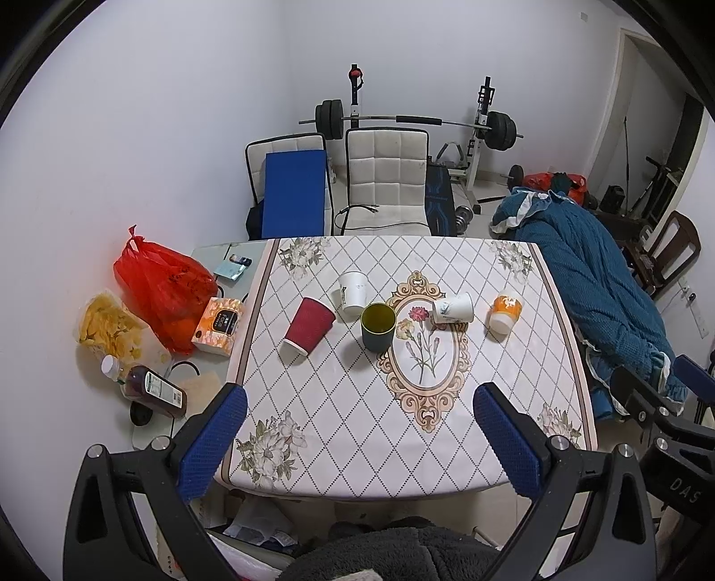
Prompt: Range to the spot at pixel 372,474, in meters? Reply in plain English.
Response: Looking through the camera, the spot at pixel 372,474 is about 0.459 meters away.

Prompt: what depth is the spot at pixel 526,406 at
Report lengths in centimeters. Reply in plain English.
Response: Looking through the camera, the spot at pixel 526,406 is about 51.2 centimeters away.

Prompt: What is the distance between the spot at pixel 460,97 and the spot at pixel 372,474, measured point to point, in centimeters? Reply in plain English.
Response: The spot at pixel 372,474 lies at a distance from the spot at pixel 460,97 of about 250.7 centimeters.

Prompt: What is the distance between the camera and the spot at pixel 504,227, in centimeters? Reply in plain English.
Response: The spot at pixel 504,227 appears at a camera distance of 170.2 centimeters.

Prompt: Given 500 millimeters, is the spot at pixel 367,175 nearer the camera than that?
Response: Nope

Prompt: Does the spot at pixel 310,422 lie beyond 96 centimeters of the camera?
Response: Nope

